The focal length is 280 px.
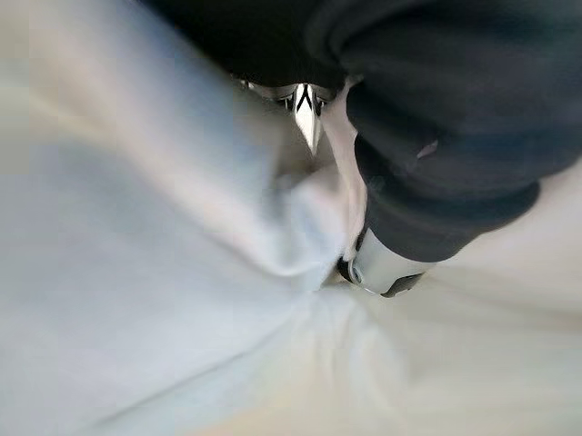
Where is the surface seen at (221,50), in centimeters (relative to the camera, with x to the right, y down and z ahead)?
(-2.3, -5.4, 8.5)

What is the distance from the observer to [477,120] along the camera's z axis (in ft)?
0.189

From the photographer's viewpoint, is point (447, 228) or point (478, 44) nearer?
point (478, 44)

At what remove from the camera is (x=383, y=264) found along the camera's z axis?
128 mm

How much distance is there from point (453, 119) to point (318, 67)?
0.128ft

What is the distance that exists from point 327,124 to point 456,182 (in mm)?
41

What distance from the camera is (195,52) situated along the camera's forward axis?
0.087m

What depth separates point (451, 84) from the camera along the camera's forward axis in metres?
0.054

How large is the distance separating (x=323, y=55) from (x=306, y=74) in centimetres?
2.1

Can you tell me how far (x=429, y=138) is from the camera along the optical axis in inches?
2.62

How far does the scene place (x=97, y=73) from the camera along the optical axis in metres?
0.089

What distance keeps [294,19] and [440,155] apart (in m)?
0.046

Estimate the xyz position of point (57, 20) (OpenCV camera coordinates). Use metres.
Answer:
(-0.071, -0.062, 0.082)

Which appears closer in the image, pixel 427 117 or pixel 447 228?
pixel 427 117

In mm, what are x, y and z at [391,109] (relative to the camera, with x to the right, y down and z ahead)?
(22, -29, 67)

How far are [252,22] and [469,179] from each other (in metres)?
0.067

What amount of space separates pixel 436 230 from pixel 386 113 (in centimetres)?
4.0

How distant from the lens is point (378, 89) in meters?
0.063

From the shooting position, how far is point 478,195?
7.7cm

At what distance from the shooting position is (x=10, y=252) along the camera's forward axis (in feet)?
0.357
